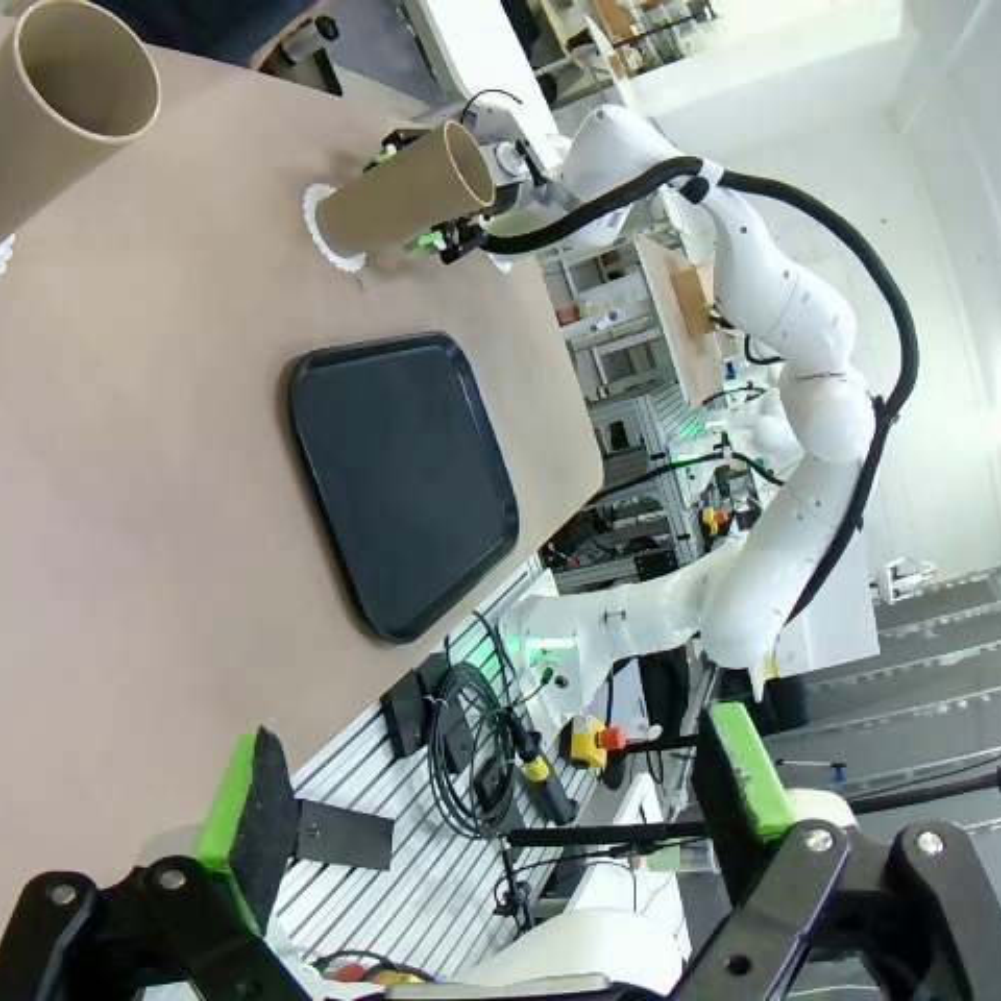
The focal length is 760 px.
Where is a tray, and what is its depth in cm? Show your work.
Position in the image: (403, 482)
Opposite edges: (361, 345), (452, 605)
Size in pixels = √((452 − 361)² + (605 − 345)²) = 275 px
True size ≈ 26.7 cm
Depth = focal length × true size / size in pixels = 760 × 26.7 / 275 = 73.8 cm
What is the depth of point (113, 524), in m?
0.436
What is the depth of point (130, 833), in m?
0.392
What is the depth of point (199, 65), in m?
0.583
